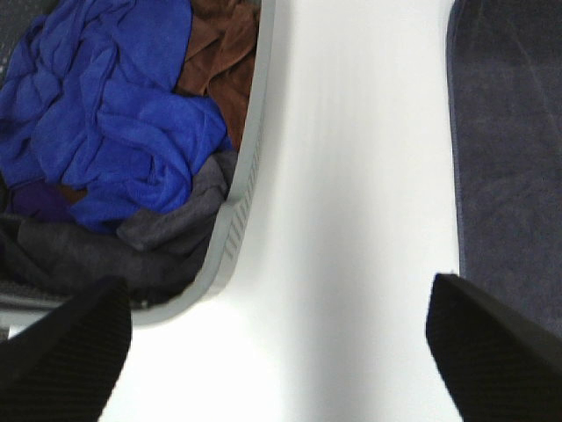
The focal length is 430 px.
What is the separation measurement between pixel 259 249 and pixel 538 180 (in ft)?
1.003

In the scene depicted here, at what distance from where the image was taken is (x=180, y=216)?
0.374 m

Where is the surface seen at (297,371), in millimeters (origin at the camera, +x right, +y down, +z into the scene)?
(17, 171, 415)

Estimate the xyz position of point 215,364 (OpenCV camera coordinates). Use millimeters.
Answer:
(-61, 165, 417)

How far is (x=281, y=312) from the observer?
0.430 meters

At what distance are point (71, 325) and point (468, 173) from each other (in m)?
0.454

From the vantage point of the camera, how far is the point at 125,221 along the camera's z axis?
37.9 cm

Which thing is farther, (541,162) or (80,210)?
(541,162)

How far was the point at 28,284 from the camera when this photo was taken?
1.235ft

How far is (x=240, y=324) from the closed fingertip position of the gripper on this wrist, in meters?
0.324

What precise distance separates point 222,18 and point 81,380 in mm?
417

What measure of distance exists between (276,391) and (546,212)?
330 millimetres

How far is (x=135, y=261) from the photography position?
36.3 cm

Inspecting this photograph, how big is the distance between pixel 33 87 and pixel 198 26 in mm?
169

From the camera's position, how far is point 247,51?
428 mm

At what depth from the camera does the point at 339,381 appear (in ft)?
1.355

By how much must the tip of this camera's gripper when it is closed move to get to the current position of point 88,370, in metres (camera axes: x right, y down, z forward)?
(-0.042, 0.008, -0.025)

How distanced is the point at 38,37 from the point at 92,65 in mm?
83

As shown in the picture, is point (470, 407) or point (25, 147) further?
point (25, 147)

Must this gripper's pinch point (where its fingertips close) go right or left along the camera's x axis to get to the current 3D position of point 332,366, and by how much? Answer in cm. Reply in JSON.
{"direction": "right", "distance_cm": 5.1}

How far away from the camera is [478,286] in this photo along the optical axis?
43.7cm

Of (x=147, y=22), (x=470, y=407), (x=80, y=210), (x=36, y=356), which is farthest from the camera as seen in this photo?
(x=147, y=22)

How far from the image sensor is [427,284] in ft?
1.435

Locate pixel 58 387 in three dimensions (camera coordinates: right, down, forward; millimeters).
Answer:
(-42, 37, 84)

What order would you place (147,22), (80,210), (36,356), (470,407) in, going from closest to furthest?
1. (36,356)
2. (470,407)
3. (80,210)
4. (147,22)

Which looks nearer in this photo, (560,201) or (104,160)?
(104,160)

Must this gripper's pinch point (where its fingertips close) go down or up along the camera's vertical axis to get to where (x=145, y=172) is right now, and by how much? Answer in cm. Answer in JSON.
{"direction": "up", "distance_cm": 4.9}
